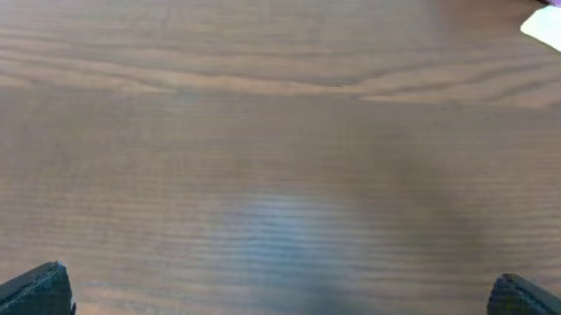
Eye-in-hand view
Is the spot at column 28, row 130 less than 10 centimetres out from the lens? no
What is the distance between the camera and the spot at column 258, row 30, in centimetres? about 37.5 centimetres
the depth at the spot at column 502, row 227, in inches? about 10.1 inches
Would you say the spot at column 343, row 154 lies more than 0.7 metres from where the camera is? no
